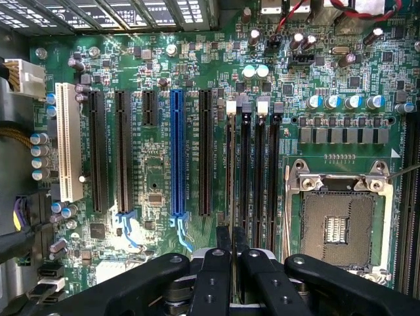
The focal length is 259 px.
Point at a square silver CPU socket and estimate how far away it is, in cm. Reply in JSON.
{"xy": [338, 227], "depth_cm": 18.6}
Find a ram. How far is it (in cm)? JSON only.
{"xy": [229, 171], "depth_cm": 18.8}
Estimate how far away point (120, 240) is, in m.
0.202
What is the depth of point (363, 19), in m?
0.151
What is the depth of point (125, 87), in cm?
19.0
